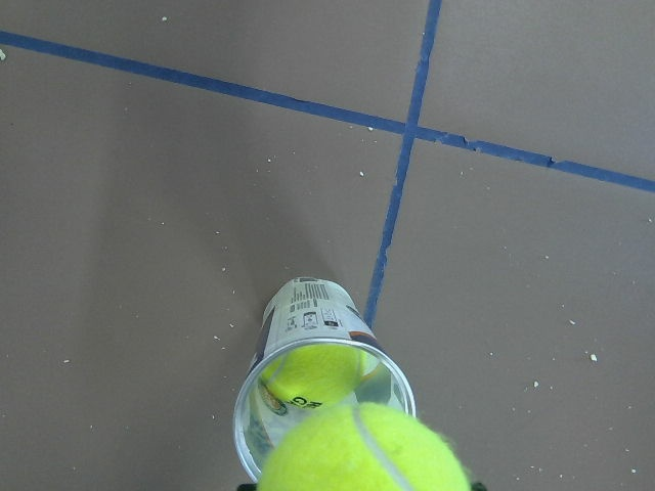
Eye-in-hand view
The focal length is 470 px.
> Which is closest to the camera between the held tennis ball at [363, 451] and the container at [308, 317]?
The held tennis ball.
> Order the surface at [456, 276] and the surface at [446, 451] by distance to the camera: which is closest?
The surface at [446, 451].
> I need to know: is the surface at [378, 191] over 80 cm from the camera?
No.
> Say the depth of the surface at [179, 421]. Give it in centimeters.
41.1 cm.
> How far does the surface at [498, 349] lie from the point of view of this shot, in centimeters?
42.3 cm.
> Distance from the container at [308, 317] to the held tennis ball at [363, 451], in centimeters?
10.8 cm.
